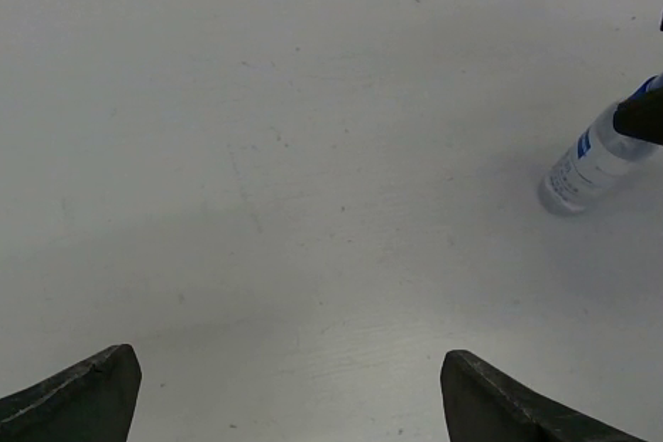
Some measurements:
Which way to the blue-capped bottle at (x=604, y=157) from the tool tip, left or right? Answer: Right
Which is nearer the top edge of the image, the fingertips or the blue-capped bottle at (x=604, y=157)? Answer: The blue-capped bottle at (x=604, y=157)
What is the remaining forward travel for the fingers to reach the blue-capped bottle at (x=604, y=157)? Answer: 151 mm
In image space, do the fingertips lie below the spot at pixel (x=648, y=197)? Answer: Yes
